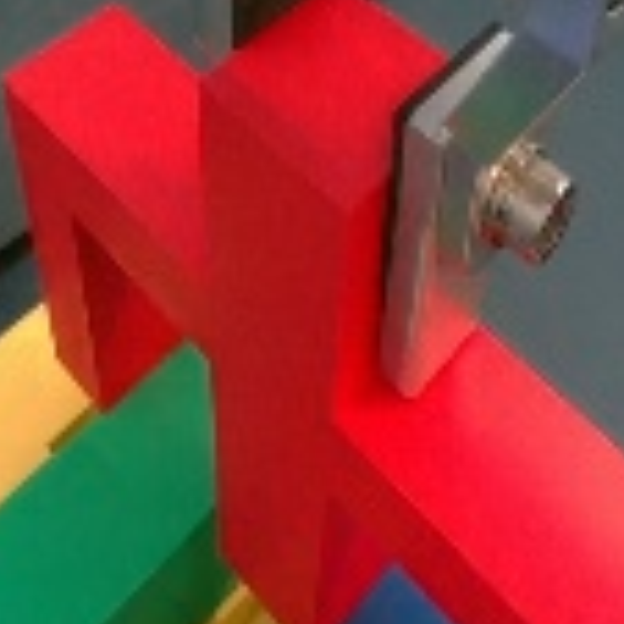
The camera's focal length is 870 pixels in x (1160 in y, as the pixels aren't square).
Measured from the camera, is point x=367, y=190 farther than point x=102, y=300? Nope
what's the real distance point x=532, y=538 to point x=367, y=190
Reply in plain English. The straight-line distance between point x=532, y=538 and point x=367, y=190 is 4.8 cm.
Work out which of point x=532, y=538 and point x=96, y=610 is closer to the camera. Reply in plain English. Between point x=532, y=538 and point x=96, y=610, the lens is nearest to point x=532, y=538.
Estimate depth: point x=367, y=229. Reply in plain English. Relative to the camera, point x=367, y=229 sits at a depth of 12.2 cm.
